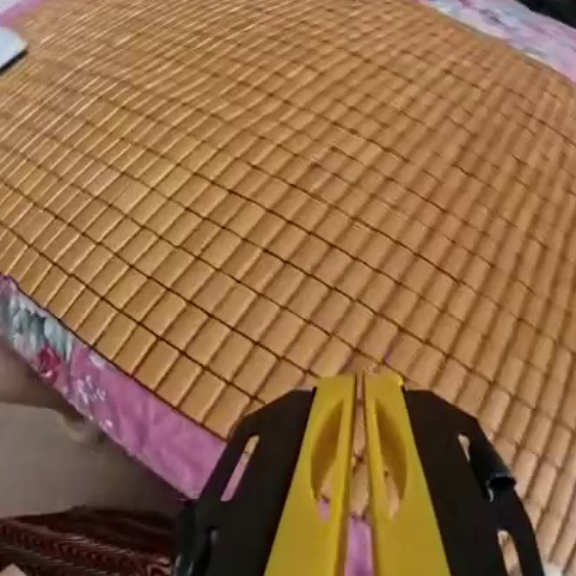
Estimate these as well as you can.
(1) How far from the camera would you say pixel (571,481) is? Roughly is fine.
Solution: 24 cm
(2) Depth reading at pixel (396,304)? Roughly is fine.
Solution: 32 cm
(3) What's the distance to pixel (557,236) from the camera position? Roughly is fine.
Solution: 36 cm
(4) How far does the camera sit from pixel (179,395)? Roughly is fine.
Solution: 28 cm
